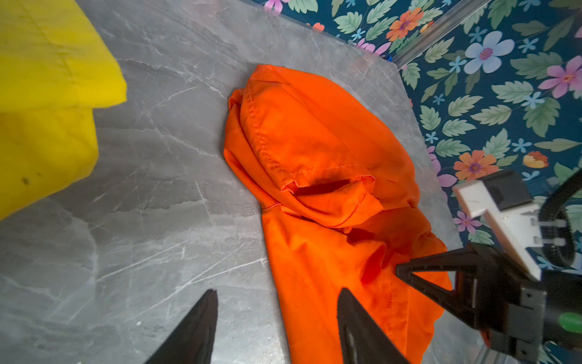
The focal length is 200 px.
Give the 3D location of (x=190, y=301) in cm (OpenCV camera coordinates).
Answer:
(-8.5, 10.5, 19.6)

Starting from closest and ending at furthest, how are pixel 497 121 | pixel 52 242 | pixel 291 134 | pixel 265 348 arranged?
pixel 52 242 → pixel 265 348 → pixel 291 134 → pixel 497 121

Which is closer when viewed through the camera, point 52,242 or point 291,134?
point 52,242

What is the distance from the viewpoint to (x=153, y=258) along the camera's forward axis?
0.623 feet

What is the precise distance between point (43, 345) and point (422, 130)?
843 millimetres

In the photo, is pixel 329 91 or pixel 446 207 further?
pixel 446 207

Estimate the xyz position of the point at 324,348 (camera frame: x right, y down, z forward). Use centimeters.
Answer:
(5.4, 18.1, 23.9)

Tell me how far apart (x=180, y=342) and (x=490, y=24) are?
816 mm

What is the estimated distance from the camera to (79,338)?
15.3cm

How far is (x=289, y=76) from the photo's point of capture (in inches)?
11.93

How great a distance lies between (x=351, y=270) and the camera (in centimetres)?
27.5

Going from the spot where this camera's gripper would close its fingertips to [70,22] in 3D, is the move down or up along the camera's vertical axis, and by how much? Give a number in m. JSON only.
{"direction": "up", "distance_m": 0.125}

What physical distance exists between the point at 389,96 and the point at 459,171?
0.292 metres

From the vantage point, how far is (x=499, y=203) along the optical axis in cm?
18.7

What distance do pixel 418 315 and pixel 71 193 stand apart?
1.385ft

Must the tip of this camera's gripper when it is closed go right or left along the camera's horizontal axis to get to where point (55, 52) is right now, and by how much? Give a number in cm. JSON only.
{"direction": "left", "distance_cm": 9.8}

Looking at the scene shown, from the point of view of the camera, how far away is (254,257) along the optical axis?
241mm

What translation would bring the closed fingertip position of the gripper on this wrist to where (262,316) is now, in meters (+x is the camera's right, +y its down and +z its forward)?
(-0.018, 0.087, 0.133)

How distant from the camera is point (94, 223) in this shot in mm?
175

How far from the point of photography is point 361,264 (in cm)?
28.0

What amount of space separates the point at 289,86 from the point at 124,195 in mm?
226

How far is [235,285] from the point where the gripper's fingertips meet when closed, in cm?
14.5

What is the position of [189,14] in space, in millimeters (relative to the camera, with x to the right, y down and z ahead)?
(-124, -222, 282)

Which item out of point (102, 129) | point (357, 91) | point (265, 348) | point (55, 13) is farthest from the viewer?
point (357, 91)

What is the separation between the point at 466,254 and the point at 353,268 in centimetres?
12.1

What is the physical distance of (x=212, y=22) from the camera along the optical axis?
0.298 metres

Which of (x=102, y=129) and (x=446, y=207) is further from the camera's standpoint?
(x=446, y=207)
